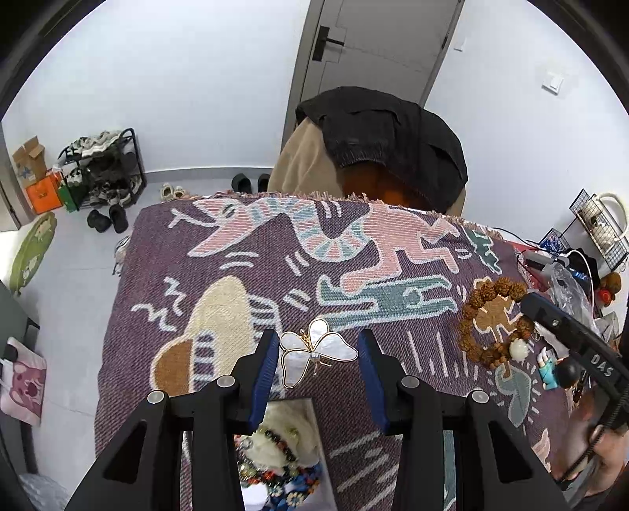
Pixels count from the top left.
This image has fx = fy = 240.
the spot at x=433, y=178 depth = 0.54 m.
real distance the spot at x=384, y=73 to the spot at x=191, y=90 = 1.17 m.
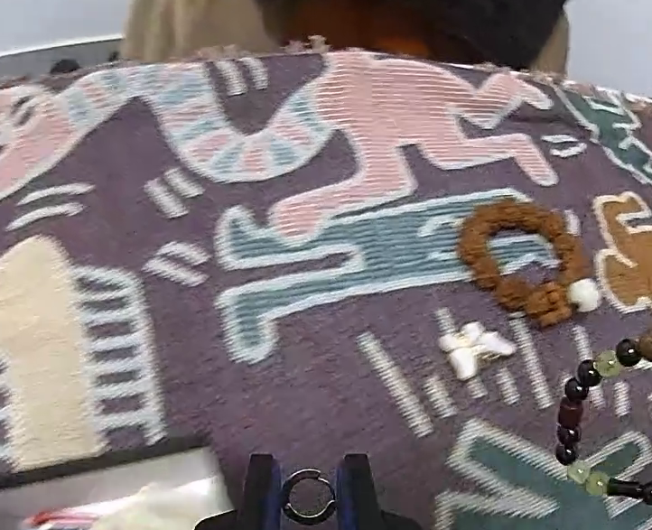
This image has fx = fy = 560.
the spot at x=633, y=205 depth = 0.42 m.
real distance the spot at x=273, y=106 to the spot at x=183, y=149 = 0.07 m.
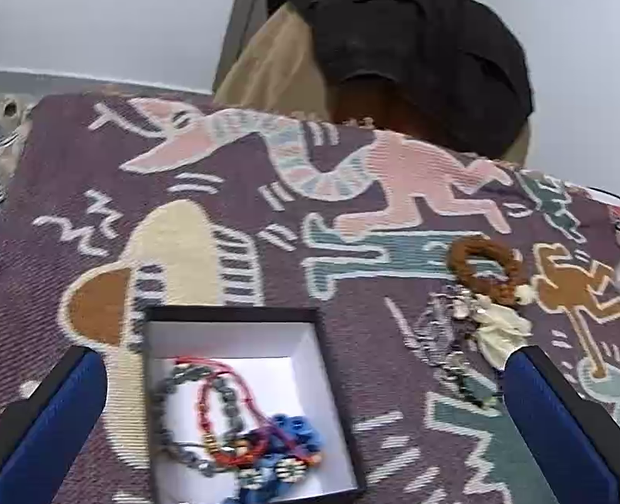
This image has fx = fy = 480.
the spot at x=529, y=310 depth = 0.44 m.
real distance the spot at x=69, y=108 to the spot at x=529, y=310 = 0.50 m.
